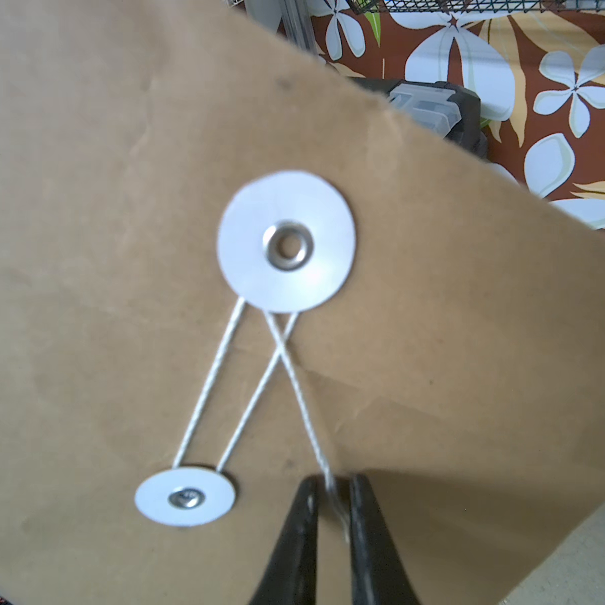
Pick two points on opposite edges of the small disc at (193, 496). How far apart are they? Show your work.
Actual span ≈ 2.7 cm
Edge pixels: (135, 496), (235, 496)
Apparent span = 235 - 135 = 100 px
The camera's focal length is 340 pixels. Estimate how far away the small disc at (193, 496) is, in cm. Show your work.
Distance from the camera = focal length · actual span / apparent span = 340 · 2.7 / 100 = 9.2 cm
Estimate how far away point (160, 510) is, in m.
0.093
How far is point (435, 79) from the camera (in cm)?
52.2
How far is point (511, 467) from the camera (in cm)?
9.3
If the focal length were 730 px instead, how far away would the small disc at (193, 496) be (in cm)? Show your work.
Distance from the camera = focal length · actual span / apparent span = 730 · 2.7 / 100 = 19.7 cm
